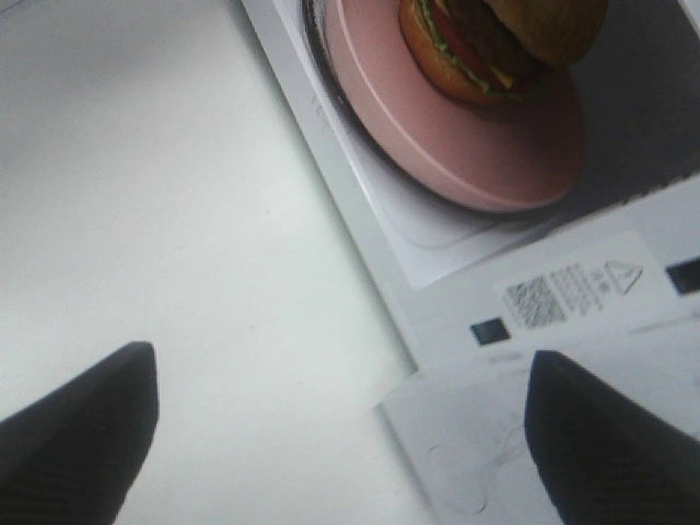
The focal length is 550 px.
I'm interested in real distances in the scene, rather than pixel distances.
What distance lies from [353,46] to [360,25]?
0.058 metres

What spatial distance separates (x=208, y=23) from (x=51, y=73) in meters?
0.095

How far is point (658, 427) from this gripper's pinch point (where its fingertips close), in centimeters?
5.4

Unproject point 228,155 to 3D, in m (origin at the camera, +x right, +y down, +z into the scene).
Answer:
(-0.067, -0.048, 0.301)

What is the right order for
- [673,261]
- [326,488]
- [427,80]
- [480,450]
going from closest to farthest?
1. [673,261]
2. [480,450]
3. [326,488]
4. [427,80]

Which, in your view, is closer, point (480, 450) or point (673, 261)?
point (673, 261)

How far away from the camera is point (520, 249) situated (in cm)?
23.8

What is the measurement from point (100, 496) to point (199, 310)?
0.625ft

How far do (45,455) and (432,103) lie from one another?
28.7 centimetres

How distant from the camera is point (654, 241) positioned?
7.67 inches

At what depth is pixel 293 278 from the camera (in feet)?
0.980

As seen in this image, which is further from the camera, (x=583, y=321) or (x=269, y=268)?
(x=269, y=268)

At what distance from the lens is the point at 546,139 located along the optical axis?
1.158 ft

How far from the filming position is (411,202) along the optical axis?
309mm

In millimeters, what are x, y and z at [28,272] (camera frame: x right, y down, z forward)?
(-135, 13, 232)

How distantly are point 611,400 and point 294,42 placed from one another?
25.3 centimetres

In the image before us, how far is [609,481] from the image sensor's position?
88 millimetres

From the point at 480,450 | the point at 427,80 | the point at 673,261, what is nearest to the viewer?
the point at 673,261

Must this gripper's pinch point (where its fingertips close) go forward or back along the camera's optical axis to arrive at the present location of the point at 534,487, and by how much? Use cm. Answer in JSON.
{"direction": "forward", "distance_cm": 9.7}

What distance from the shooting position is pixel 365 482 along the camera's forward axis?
11.32 inches

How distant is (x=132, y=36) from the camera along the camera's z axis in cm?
29.4

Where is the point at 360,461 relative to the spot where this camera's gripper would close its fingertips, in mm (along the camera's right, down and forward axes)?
(0, 76, 173)

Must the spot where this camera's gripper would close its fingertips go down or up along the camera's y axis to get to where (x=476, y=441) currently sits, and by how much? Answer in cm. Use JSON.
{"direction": "down", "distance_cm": 4.4}

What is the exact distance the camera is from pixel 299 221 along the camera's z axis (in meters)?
0.311

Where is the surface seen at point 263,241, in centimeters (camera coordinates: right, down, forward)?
(-4.7, -0.1, 29.6)

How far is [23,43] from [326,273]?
0.613 ft

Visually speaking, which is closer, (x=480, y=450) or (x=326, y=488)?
(x=480, y=450)
